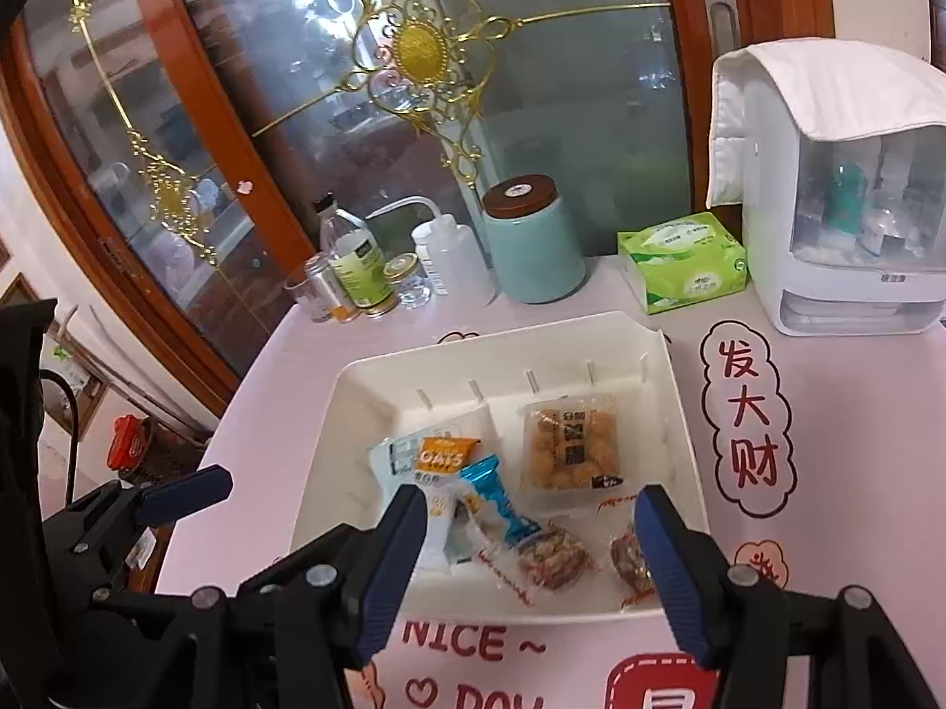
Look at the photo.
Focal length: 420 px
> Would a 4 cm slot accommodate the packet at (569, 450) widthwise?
No.
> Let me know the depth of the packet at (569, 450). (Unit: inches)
13.3 in.
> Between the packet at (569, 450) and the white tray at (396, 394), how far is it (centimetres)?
21.0 cm.
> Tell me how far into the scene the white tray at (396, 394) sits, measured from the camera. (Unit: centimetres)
44.4 cm.
